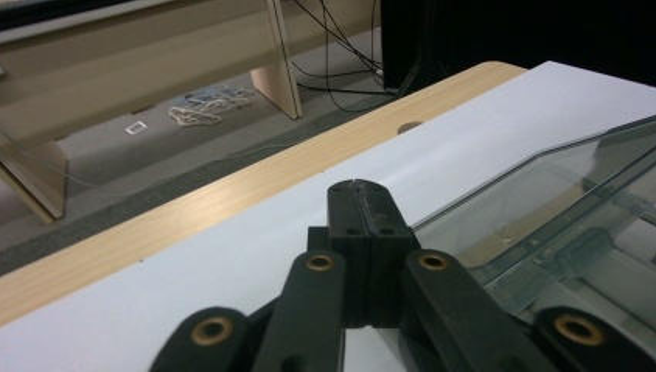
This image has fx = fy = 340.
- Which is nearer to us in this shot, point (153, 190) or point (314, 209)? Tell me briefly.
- Point (314, 209) is in front.
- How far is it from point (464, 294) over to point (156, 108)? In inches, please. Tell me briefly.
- They're about 96 inches apart.
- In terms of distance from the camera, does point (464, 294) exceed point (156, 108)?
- no
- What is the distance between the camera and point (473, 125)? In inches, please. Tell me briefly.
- Roughly 16 inches from the viewpoint.
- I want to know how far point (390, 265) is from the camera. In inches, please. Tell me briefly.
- The camera is 3 inches from point (390, 265).
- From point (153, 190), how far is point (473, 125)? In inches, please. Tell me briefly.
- roughly 58 inches
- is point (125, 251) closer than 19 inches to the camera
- yes
